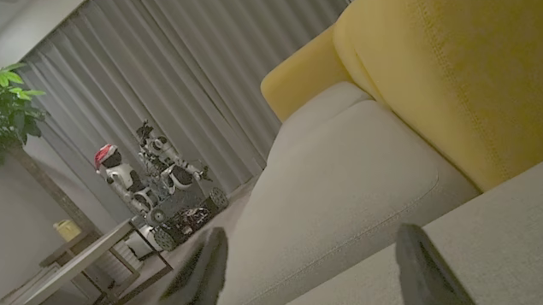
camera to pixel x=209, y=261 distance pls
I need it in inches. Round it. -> 4in
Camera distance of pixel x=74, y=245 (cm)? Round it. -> 310cm
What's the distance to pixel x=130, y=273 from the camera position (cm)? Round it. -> 341cm
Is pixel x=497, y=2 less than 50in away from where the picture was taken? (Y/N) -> Y
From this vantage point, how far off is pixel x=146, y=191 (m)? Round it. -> 3.88m
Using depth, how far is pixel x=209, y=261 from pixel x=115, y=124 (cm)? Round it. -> 432cm
